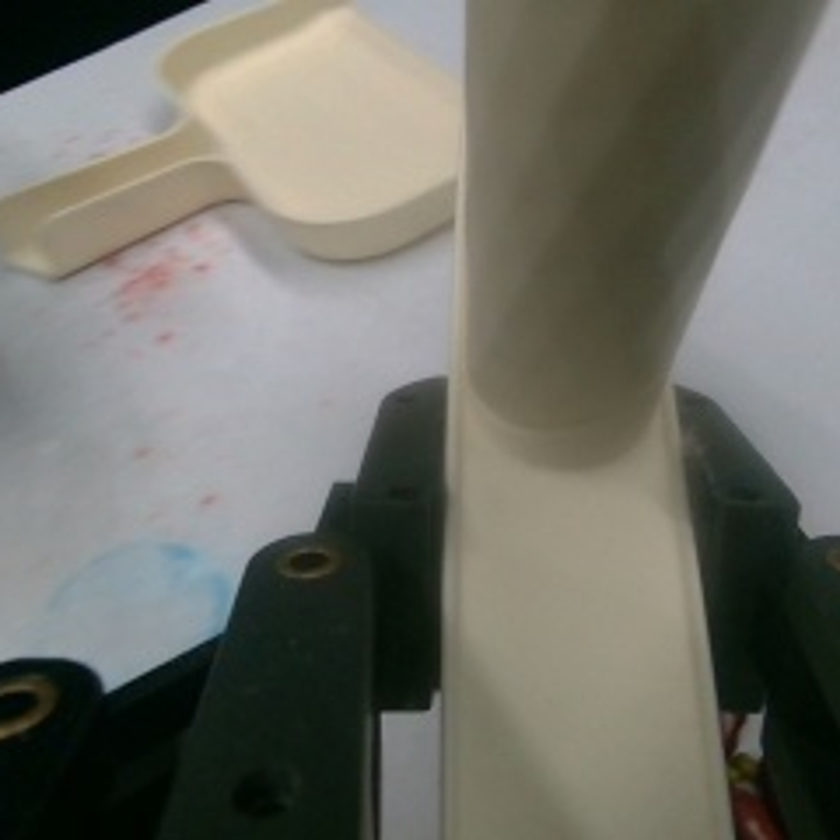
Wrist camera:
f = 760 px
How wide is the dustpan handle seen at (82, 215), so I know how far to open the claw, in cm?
3.0
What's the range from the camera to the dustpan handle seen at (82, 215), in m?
0.256
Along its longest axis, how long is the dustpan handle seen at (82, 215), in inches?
3.2
